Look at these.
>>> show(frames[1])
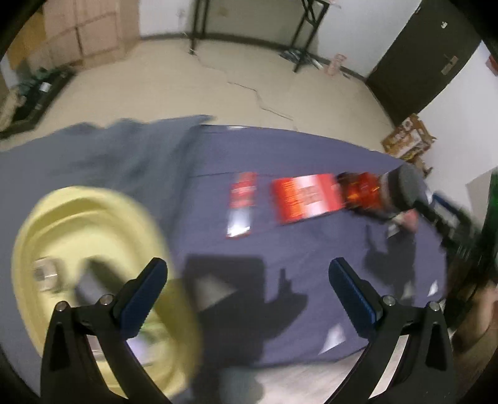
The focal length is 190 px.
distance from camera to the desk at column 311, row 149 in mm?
276 mm
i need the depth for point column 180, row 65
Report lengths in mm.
937 mm
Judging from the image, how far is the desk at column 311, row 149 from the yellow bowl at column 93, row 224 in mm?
317 mm
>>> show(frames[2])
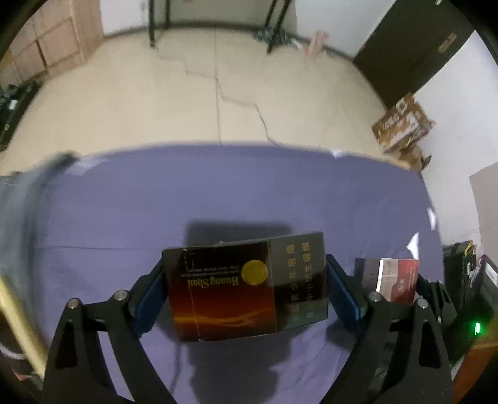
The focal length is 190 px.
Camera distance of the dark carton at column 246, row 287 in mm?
91 mm
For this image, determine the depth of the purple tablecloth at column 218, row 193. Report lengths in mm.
157 mm
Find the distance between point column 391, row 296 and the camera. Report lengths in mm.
126 mm
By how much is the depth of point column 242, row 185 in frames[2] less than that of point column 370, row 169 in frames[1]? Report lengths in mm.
137 mm
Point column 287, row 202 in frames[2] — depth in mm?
171 mm
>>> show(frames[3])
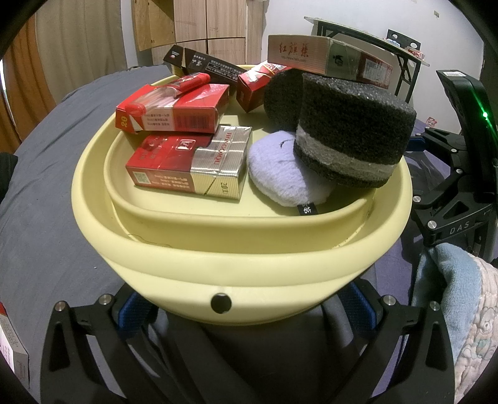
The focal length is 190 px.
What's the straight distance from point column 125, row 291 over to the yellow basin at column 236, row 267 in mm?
59 mm
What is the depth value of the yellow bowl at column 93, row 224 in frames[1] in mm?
173 mm
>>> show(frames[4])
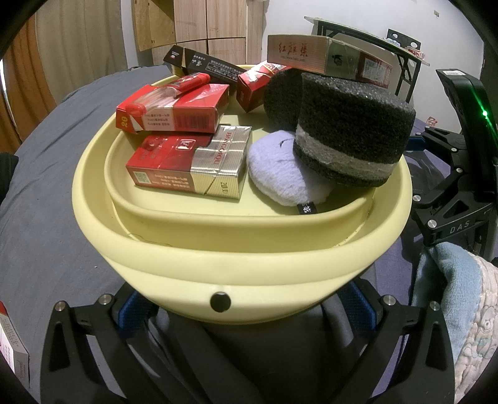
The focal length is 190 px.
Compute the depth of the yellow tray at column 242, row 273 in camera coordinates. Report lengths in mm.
58 mm
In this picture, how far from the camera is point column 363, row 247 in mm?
62 mm
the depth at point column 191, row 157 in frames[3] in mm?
122 mm
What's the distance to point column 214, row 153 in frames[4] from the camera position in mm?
124 mm
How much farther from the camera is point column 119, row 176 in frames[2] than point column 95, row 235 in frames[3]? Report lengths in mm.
73 mm
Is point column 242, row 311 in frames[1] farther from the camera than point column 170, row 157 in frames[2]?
Yes
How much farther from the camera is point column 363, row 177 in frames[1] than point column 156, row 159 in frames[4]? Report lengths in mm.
103 mm
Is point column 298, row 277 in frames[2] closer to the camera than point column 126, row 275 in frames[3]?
No
